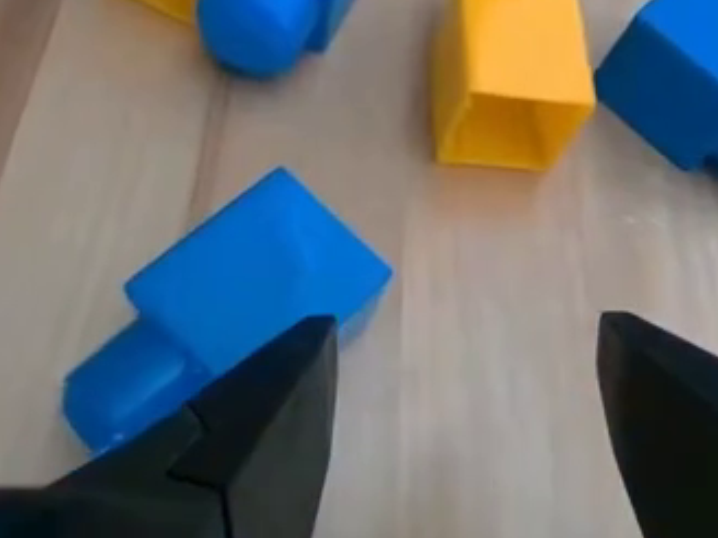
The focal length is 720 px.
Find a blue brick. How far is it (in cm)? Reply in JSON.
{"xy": [228, 316], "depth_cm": 12.5}
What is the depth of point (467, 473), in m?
0.15
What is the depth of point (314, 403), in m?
0.09
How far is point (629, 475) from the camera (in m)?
0.09
